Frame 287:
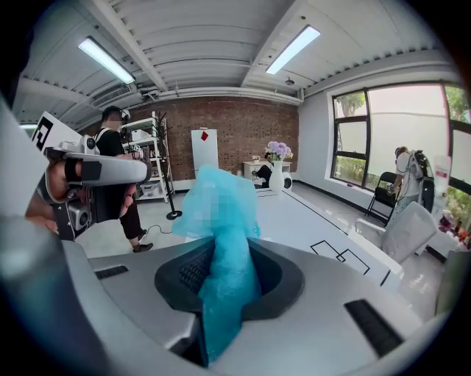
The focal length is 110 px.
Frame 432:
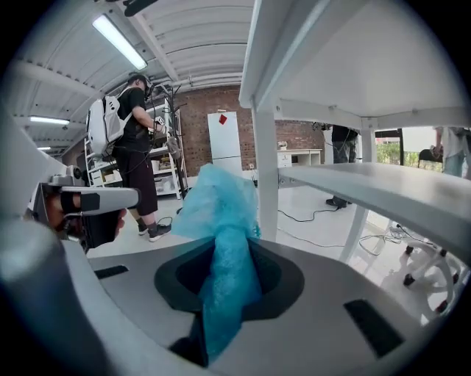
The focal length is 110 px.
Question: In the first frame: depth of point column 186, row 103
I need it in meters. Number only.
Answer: 2.38

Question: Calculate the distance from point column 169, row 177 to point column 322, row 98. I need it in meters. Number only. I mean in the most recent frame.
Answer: 2.30

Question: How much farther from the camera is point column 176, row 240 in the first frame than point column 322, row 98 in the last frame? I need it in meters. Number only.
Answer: 1.09

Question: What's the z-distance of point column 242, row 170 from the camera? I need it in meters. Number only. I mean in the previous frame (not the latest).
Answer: 3.17

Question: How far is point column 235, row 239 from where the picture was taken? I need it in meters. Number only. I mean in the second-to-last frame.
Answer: 0.08

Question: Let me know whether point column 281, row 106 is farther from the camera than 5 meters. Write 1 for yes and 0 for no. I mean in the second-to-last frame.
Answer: 0

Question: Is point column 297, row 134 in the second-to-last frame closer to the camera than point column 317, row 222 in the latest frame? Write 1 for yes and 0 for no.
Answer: 0

